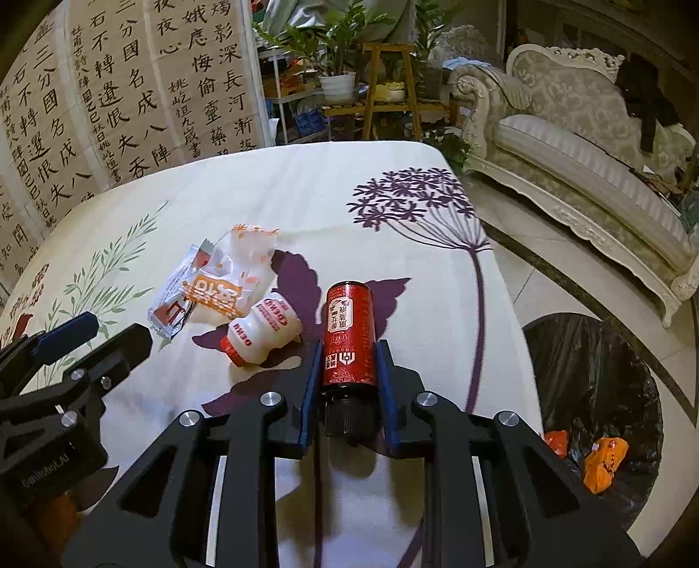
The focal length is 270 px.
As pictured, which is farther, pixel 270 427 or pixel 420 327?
pixel 420 327

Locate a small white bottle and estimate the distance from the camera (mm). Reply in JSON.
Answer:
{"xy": [262, 334], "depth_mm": 120}

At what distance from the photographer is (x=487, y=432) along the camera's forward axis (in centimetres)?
6.4

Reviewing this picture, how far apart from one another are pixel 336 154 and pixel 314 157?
0.98 inches

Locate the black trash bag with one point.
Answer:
(599, 393)

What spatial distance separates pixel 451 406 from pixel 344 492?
6.3 centimetres

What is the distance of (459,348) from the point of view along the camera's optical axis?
0.423 ft

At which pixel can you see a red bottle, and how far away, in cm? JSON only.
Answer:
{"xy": [350, 334], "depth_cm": 11.2}

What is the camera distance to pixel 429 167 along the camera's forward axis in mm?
255

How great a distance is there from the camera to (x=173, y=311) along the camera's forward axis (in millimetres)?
146

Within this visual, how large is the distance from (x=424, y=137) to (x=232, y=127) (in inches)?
38.39

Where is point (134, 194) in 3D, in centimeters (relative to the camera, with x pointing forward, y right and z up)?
(29.8, -33.2, 13.5)

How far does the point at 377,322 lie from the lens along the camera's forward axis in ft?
0.473

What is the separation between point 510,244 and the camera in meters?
1.080

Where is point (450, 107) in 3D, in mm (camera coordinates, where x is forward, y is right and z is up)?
(2045, 952, 1668)

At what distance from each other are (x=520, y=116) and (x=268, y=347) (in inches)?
62.72

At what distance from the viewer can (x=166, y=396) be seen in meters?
0.117

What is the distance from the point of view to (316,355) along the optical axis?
4.13 inches

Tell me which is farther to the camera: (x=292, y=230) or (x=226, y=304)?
(x=292, y=230)

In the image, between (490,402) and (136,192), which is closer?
(490,402)
